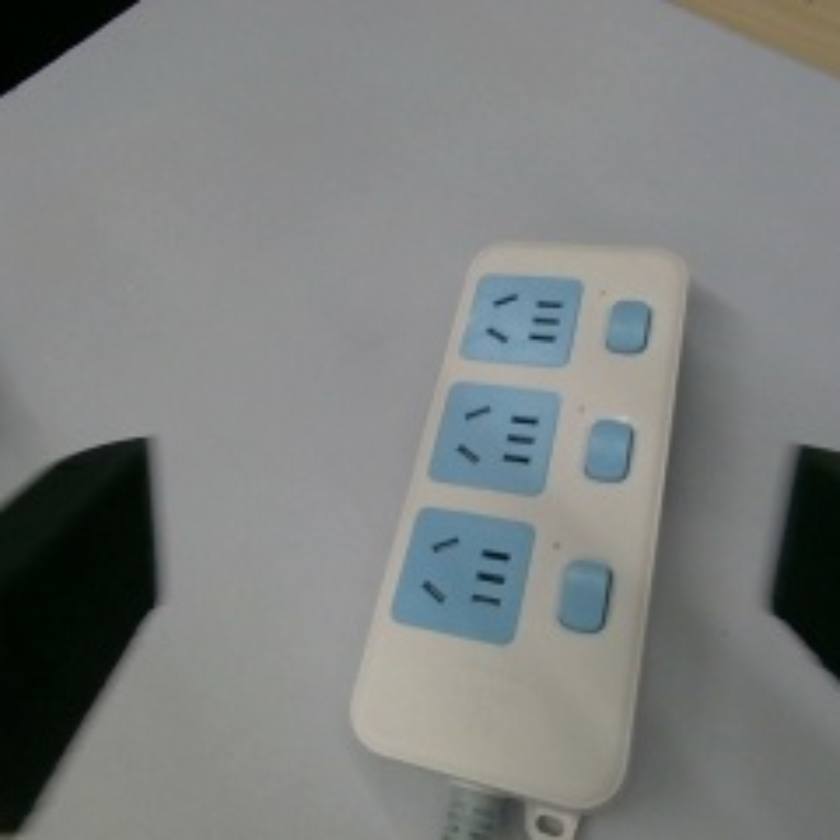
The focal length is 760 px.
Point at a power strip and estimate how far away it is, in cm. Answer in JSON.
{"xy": [495, 698], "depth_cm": 19.1}
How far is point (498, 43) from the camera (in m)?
0.353
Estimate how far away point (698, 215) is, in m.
0.278
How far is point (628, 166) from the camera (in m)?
0.298
